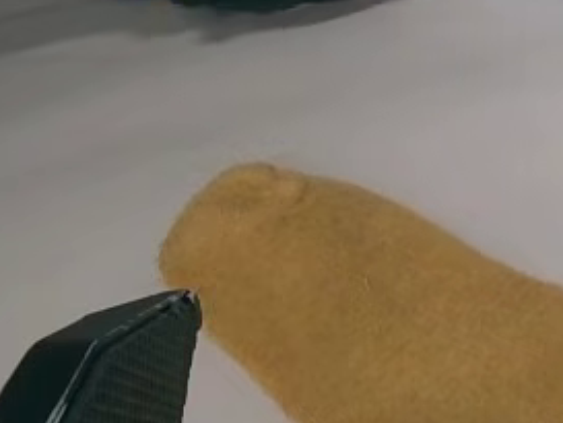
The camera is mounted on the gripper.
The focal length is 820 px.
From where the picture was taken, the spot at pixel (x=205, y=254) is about 241 mm away.
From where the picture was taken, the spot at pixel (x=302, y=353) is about 214 mm away.
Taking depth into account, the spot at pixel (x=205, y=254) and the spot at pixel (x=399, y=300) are 59 mm apart.
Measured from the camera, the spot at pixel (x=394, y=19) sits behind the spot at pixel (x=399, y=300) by 139 mm.
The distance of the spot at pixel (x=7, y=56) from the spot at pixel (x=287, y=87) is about 123 mm.
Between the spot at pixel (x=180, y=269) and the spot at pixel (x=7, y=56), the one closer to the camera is the spot at pixel (x=180, y=269).
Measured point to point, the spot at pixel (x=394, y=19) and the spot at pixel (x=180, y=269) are 173 mm apart.
